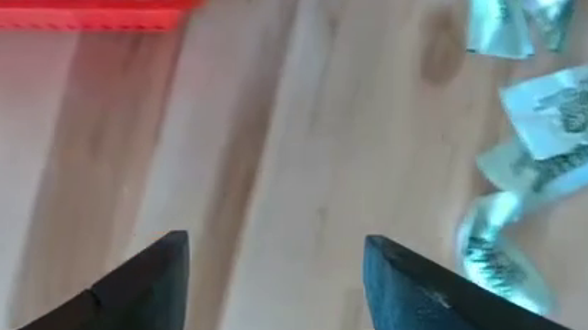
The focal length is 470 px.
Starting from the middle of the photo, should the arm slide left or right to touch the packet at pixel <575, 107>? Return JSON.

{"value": "right"}

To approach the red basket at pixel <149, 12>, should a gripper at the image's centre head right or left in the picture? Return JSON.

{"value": "left"}

